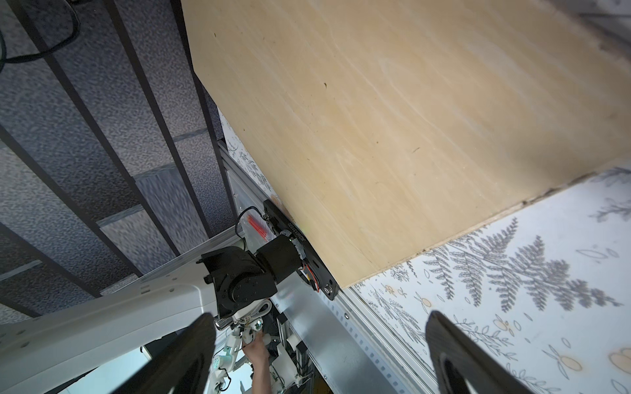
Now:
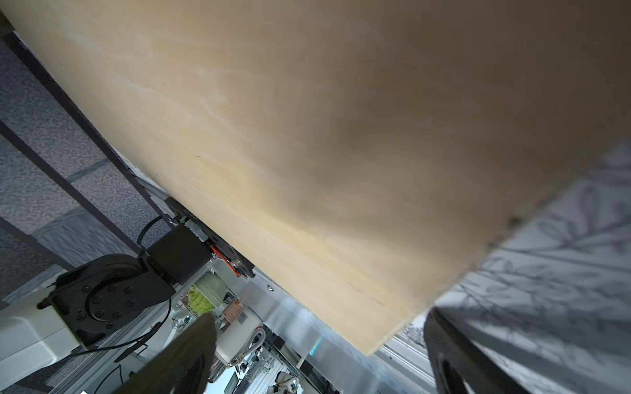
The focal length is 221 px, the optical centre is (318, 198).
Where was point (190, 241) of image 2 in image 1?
[292, 254]
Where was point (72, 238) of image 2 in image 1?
[159, 187]
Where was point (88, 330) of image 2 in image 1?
[224, 306]
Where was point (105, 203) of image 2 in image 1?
[191, 165]
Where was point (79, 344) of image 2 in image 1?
[217, 314]
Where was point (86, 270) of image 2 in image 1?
[227, 259]
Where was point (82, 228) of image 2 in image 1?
[168, 181]
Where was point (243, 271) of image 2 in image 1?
[322, 288]
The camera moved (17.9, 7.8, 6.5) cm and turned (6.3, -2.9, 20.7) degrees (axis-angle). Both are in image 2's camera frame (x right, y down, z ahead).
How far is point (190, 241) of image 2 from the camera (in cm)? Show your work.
In image 1: (292, 254)
Lens distortion: small
With the camera's turn undone = (292, 254) rotated by (-6.3, 2.9, -20.7) degrees = (329, 284)
Shift in x = 329 - 190 = 139 px
Pixels from centre = 329 - 318 = 11 px
Depth = (focal length * move right - pixels from centre * move ahead) / shift = (221 * 17.9 - 11 * 6.5) / 139 = (3955.9 - 71.5) / 139 = 3884.4 / 139 = 27.9 cm
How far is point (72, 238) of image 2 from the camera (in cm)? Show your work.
In image 1: (159, 187)
Lens distortion: small
With the camera's turn undone = (159, 187) rotated by (-6.3, 2.9, -20.7) degrees = (184, 265)
Shift in x = 184 - 72 = 112 px
Pixels from centre = 184 - 318 = -134 px
Depth = (focal length * move right - pixels from centre * move ahead) / shift = (221 * 17.9 - (-134) * 6.5) / 112 = (3955.9 - (-871)) / 112 = 4826.9 / 112 = 43.1 cm
